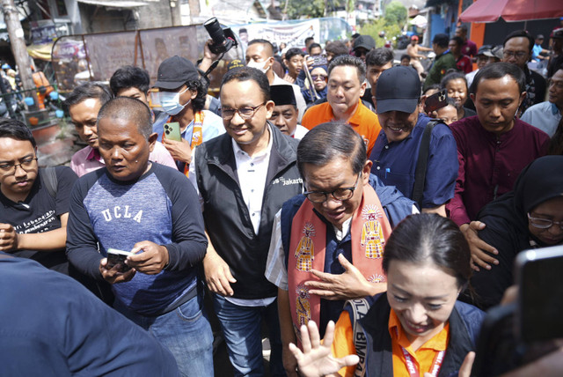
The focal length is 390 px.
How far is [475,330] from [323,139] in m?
0.94

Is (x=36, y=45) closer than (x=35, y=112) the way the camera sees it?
No

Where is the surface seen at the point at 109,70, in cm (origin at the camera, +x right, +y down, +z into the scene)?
(-365, -249, 829)

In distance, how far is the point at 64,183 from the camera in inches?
92.7

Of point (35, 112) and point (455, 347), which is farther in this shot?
point (35, 112)

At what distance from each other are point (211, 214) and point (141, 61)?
23.2 ft

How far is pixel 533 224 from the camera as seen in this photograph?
5.23 feet

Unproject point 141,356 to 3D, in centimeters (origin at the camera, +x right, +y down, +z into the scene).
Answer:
(-52, 62, 146)

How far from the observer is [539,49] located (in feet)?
35.6

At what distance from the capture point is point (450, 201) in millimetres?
2357

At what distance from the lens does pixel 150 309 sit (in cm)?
213

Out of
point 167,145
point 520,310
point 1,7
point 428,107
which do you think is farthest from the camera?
point 1,7

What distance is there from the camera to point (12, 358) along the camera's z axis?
1135 mm

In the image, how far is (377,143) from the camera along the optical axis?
2600mm

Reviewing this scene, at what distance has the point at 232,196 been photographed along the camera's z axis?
2.25m

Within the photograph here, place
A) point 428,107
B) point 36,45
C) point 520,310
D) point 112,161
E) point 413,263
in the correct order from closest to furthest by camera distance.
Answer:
point 520,310
point 413,263
point 112,161
point 428,107
point 36,45

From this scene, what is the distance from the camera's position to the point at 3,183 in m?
2.15

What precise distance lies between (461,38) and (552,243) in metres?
6.07

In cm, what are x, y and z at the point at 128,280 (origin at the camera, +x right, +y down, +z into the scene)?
(-73, 44, 187)

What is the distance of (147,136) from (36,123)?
9.70 metres

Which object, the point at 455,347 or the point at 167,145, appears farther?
the point at 167,145

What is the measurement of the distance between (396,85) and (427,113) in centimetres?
144

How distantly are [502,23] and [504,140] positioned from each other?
13.1 m
